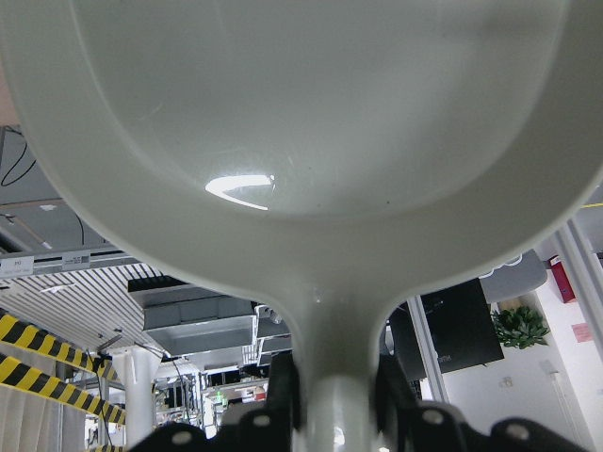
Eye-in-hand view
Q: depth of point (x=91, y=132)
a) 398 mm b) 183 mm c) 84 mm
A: b)
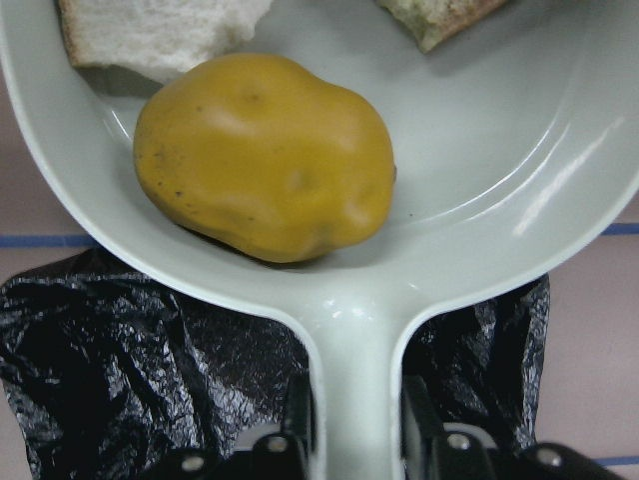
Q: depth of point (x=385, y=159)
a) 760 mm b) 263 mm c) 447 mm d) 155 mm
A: d)
